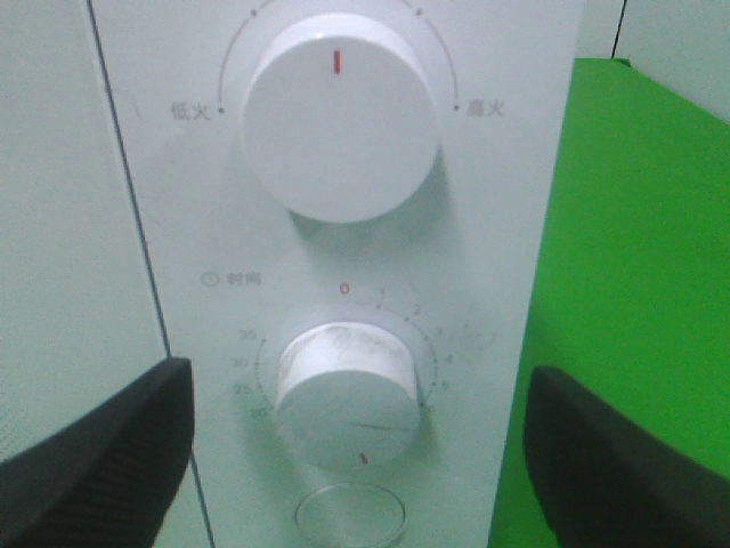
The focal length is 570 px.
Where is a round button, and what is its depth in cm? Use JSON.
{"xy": [340, 131], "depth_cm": 10.3}
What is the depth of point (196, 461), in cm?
16.7
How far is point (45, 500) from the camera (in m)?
0.07
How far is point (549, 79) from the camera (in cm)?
11.6
